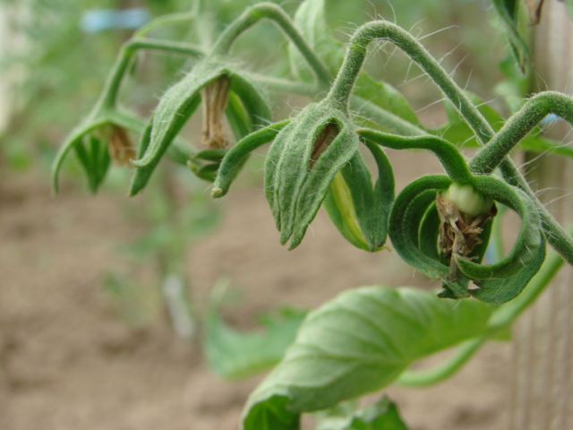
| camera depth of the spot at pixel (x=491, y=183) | 8 centimetres |
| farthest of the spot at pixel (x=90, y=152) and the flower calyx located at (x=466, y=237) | the spot at pixel (x=90, y=152) |
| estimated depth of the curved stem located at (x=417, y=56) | 8 centimetres |
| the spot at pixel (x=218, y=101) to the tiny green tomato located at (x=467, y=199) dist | 3 centimetres |
